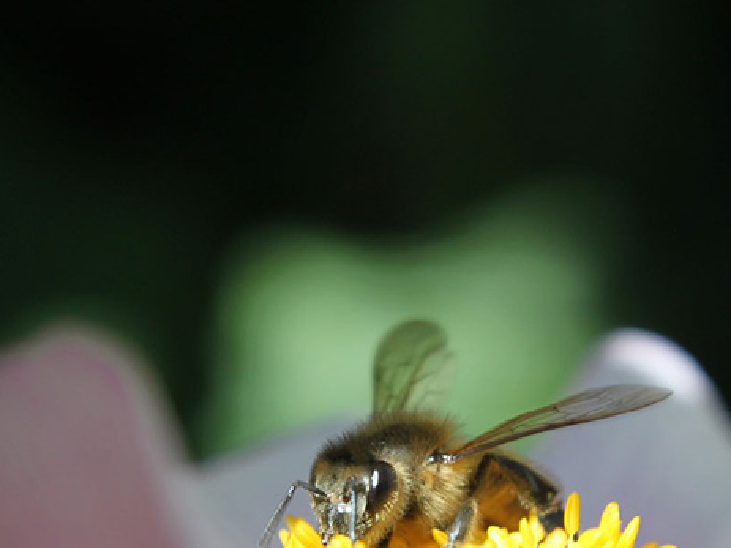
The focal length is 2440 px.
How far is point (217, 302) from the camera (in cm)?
13.2
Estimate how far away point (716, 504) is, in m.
0.103
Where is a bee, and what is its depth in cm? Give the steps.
Location: (431, 460)
Endpoints: (264, 529), (668, 394)
Size in pixels = √((668 - 264)² + (529 - 394)²) = 426 px
Actual size ≈ 1.6 cm
Distance = focal length × actual size / size in pixels = 2440 × 1.6 / 426 = 9.2 cm
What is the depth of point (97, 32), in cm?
13.4
